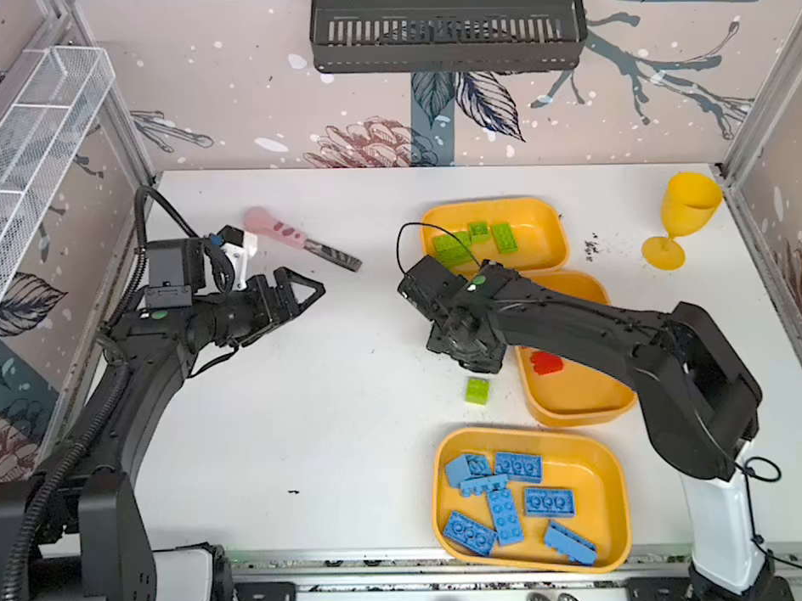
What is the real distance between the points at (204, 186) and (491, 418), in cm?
73.2
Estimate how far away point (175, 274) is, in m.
0.677
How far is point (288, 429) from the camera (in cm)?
91.0
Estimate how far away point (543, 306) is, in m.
0.627
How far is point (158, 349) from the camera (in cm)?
58.0
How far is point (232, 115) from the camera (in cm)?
119.2
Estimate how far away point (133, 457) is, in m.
0.495
